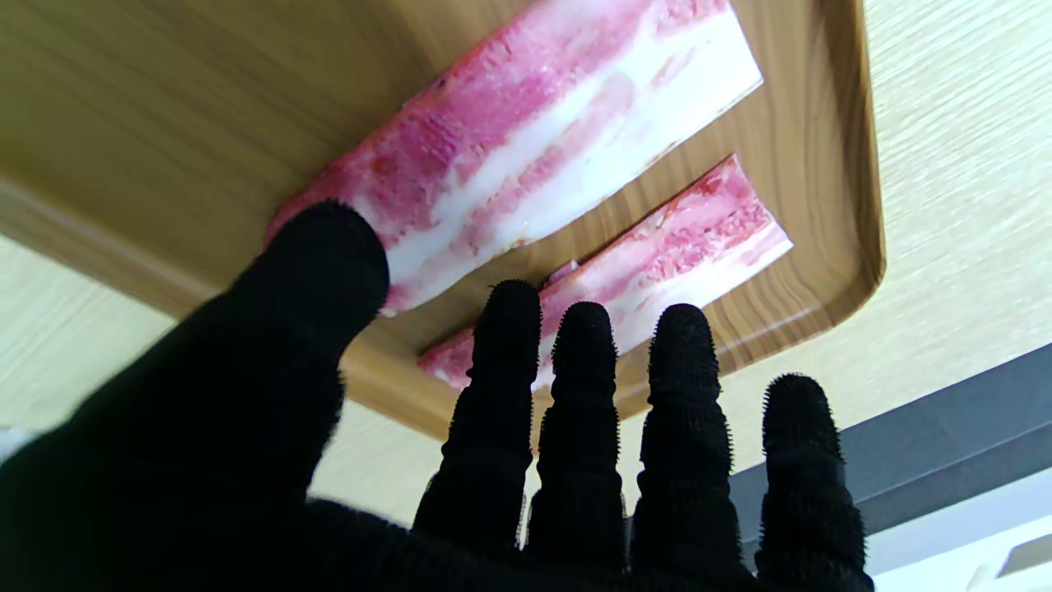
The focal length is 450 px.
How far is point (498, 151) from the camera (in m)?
0.130
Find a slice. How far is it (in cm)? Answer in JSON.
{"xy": [553, 113], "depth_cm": 12.5}
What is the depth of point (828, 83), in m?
0.136
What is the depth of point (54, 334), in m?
0.166
